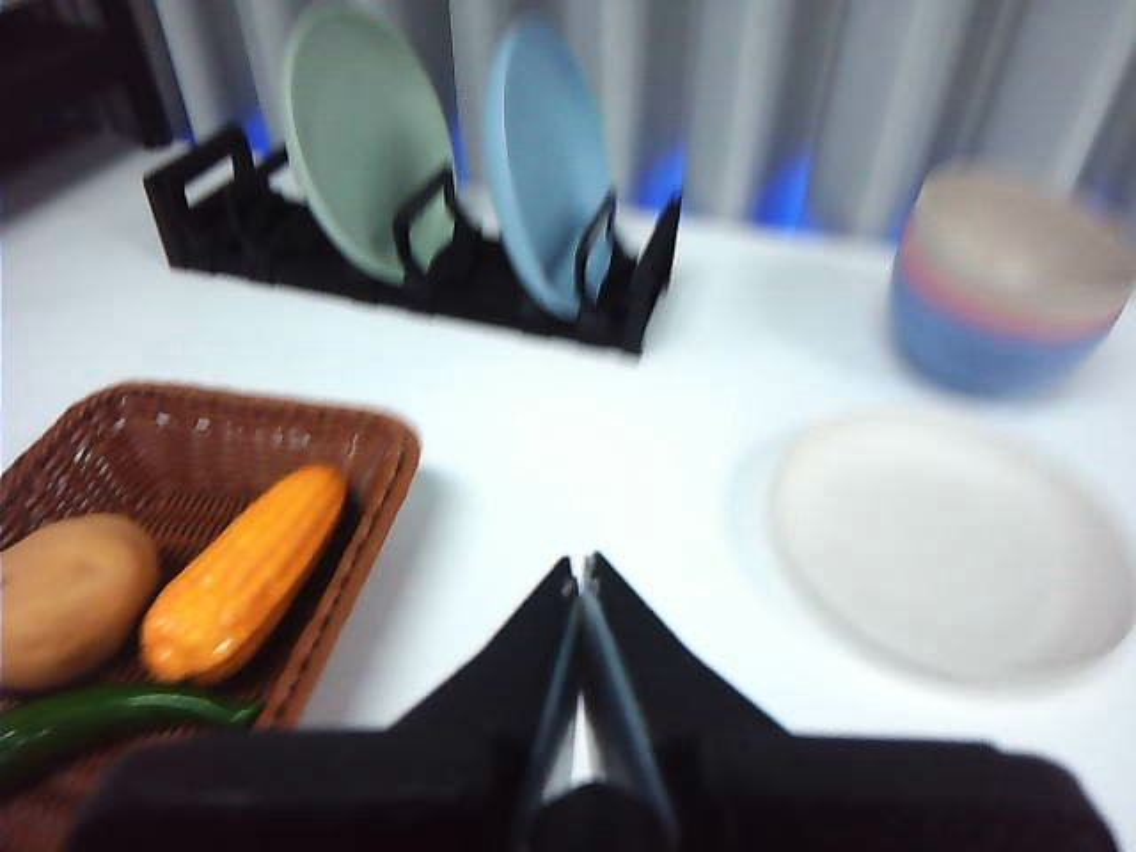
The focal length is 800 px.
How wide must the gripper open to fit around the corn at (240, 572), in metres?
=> 0.046 m
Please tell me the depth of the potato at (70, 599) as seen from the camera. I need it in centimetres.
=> 33.8 cm
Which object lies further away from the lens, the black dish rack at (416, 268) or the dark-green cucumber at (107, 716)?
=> The black dish rack
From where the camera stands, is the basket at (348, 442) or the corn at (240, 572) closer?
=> The corn
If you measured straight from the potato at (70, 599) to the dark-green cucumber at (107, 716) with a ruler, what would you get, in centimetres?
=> 5.1 cm
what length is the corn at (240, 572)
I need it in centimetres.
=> 13.3 cm
